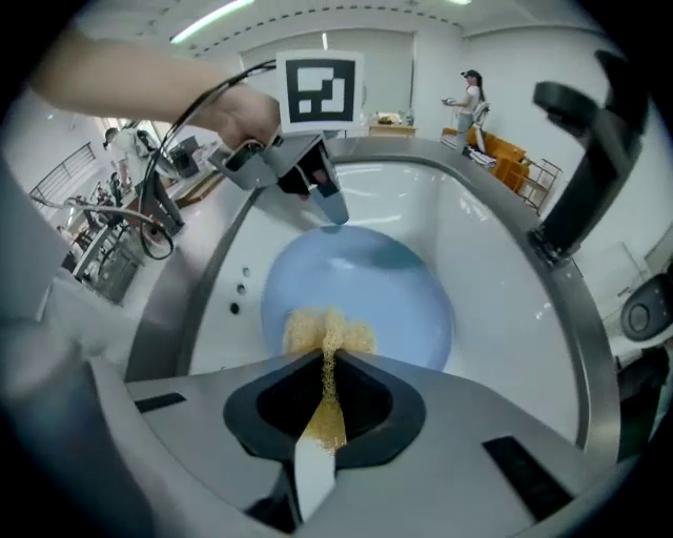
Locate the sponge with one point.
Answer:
(328, 329)

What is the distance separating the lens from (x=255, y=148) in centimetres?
10.8
